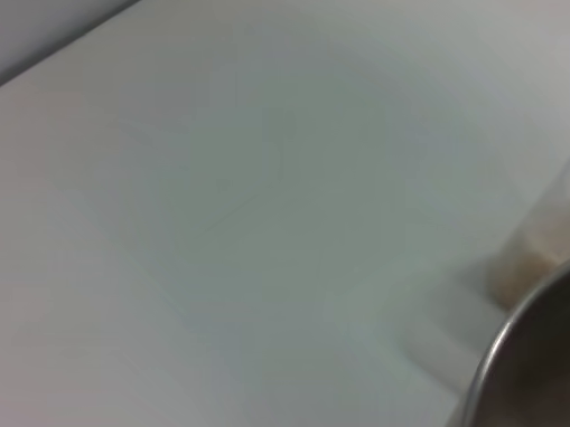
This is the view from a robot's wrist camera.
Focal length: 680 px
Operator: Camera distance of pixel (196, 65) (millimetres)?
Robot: about 394 mm
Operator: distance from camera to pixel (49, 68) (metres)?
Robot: about 0.367 m
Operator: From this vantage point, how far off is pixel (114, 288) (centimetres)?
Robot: about 29.9 cm
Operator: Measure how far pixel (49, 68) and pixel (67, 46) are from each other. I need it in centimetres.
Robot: about 2.1 cm
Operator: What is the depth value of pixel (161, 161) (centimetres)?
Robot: about 34.7 cm
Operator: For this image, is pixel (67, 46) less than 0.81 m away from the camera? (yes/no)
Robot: yes
